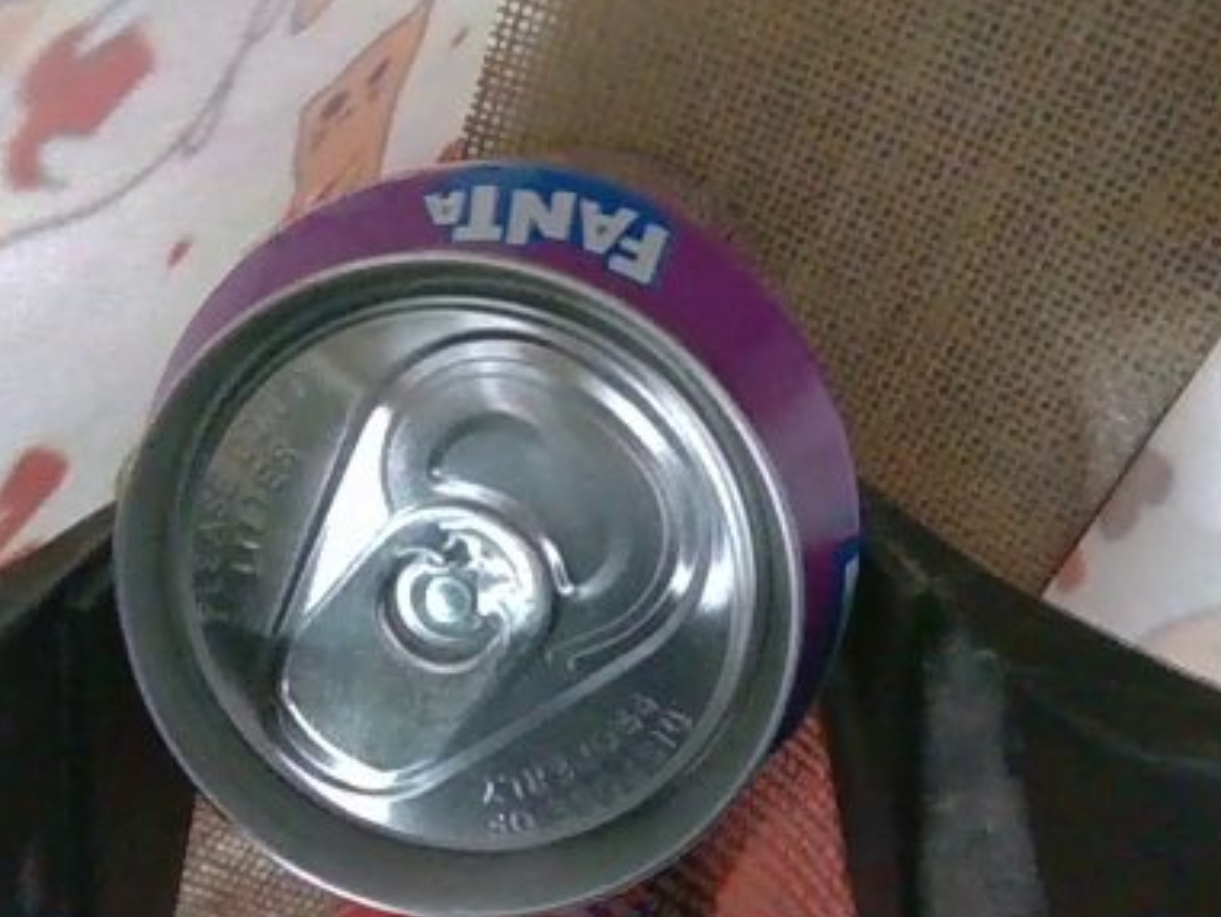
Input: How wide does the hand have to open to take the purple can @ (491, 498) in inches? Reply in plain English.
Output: The width across the purple can @ (491, 498) works out to 2.2 in.
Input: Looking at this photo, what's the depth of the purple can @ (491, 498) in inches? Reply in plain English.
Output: Looking through the camera, the purple can @ (491, 498) is about 3.9 in away.
